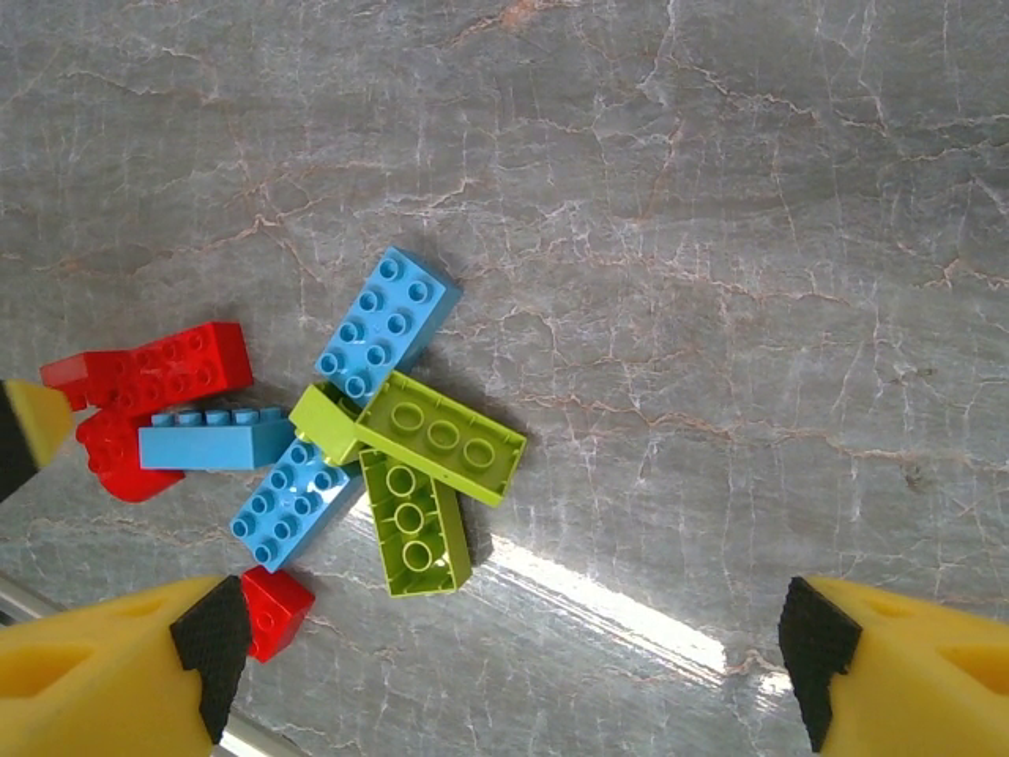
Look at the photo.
Operator: Toward which side of the image, left or right, must the light blue lego at (303, 492) move to be horizontally centred?
Robot: right
Operator: In the robot's view, is the light blue lego at (303, 492) wider than 60 mm? (Y/N)
Robot: N.
Operator: Hey, the place where the lime green lego at (418, 524) is: how would the blue brick at (407, 298) have to move to get there, in the camera's left/right, up/down and forward/back? (in millimeters) Positive means left and down and forward.
Robot: (-3, +95, +8)
Operator: From this view, does the blue brick at (407, 298) appear wider than 80 mm? (Y/N)
Robot: N.
Operator: Direction in the image for moving the blue brick at (407, 298) to the light blue lego at (303, 492)? Answer up or down.
Robot: down
